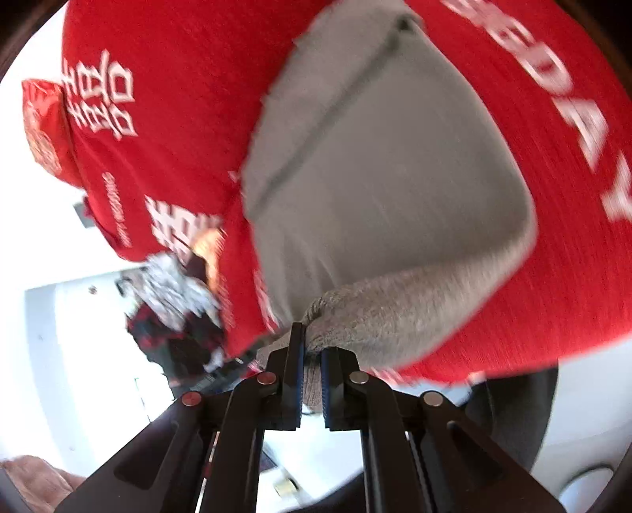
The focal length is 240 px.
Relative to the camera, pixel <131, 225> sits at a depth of 26.6 in.
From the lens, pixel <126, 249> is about 31.4 in away.
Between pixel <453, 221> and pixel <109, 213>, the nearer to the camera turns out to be pixel <453, 221>.
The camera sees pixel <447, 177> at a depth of 4.9 in.
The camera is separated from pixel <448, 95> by 4.1 in.
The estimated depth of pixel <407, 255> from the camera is 6.3 in.
